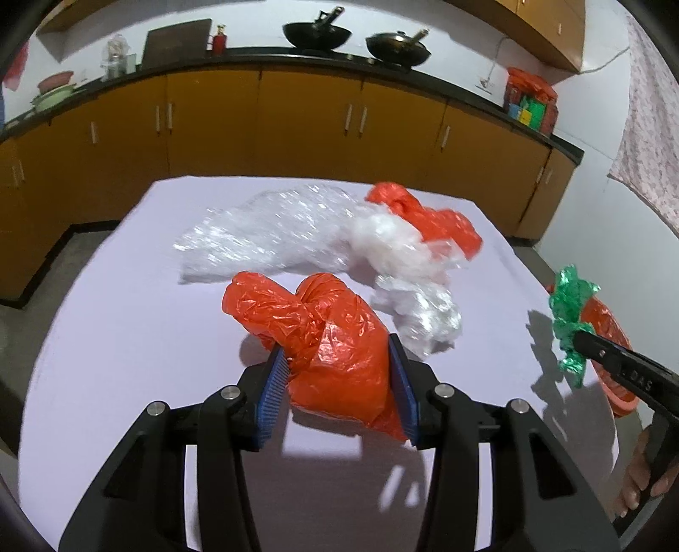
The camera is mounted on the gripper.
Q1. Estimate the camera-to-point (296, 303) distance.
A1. Around 0.112 metres.

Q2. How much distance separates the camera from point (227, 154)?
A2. Around 0.883 metres.

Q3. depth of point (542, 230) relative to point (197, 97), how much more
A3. Around 0.736 metres.

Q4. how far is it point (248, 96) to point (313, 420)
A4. Around 1.006 metres.

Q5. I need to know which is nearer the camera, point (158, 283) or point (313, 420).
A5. Point (313, 420).

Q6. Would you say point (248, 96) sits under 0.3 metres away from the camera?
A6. No.

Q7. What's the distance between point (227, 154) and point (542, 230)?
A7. Around 1.967 metres.

